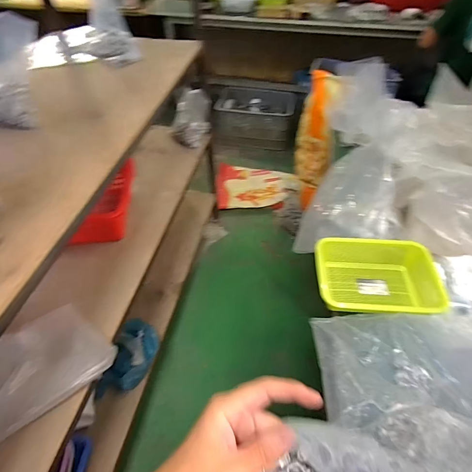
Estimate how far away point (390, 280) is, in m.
0.718
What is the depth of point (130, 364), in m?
1.060
